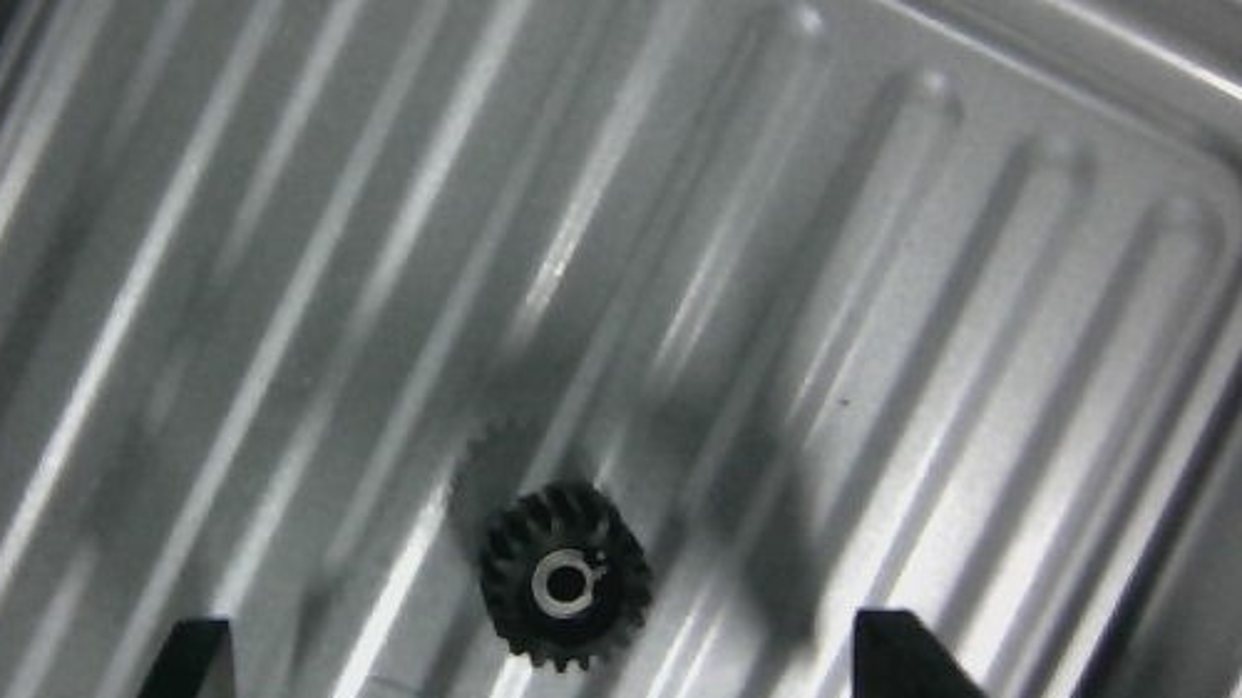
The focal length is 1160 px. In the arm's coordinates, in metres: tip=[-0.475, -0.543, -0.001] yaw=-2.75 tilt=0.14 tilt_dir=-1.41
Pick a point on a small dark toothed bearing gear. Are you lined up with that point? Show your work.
Small dark toothed bearing gear: at (565, 575)
Going straight down, the gripper lands at: (537, 654)
Gap right in the image ≈ 0.003 m
Gap up in the image ≈ 0.014 m
Image right, in the arm's axes = (cos(yaw), sin(yaw)) = (cos(-2.75), sin(-2.75)) = (-0.924, -0.382)
Image up, in the arm's axes = (-sin(yaw), cos(yaw)) = (0.382, -0.924)
Move = gap right × image right + gap up × image up = 0.003 × (-0.924, -0.382) + 0.014 × (0.382, -0.924) = (0.003, -0.014) m
Target = tip + move = (-0.475, -0.543) + (0.003, -0.014) = (-0.472, -0.557) m
Length of the move = √(0.003² + (-0.014)²) = 0.014 m
Lined up (within 0.02 m)? 0.014 < 0.02, so yes
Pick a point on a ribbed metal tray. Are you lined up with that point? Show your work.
Ribbed metal tray: at (393, 88)
Going straight down, the gripper lands at: (537, 654)
Gap right in the image ≈ -0.018 m
Gap up in the image ≈ 0.078 m
Image right, in the arm's axes = (cos(yaw), sin(yaw)) = (cos(-2.75), sin(-2.75)) = (-0.924, -0.382)
Image up, in the arm's axes = (-sin(yaw), cos(yaw)) = (0.382, -0.924)
Move = gap right × image right + gap up × image up = -0.018 × (-0.924, -0.382) + 0.078 × (0.382, -0.924) = (0.046, -0.065) m
Target = tip + move = (-0.475, -0.543) + (0.046, -0.065) = (-0.429, -0.608) m
Length of the move = √(0.046² + (-0.065)²) = 0.080 m
Lined up (within 0.02 m)? 0.080 ≥ 0.02, so no
